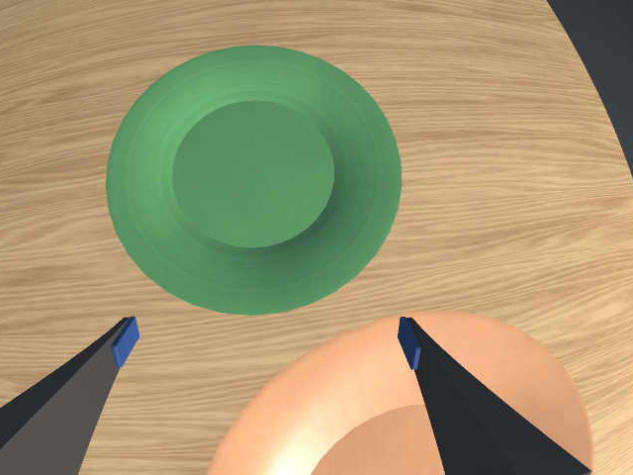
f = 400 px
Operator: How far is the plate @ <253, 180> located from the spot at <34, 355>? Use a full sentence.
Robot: The distance separating the plate @ <253, 180> and the spot at <34, 355> is roughly 6 inches.
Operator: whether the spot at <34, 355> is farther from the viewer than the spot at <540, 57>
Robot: no
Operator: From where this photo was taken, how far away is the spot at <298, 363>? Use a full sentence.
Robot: From where the picture was taken, the spot at <298, 363> is about 6 inches away.
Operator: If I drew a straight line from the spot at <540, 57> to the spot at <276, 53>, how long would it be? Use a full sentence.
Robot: distance from the spot at <540, 57> to the spot at <276, 53> is roughly 8 inches
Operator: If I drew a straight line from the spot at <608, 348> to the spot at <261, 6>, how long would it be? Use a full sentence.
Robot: The vector from the spot at <608, 348> to the spot at <261, 6> has a length of 13 inches.
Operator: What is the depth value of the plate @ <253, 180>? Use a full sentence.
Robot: Seen from the camera, the plate @ <253, 180> lies at a depth of 8 inches.
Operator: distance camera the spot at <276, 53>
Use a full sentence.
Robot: In camera coordinates, the spot at <276, 53> has a depth of 8 inches.
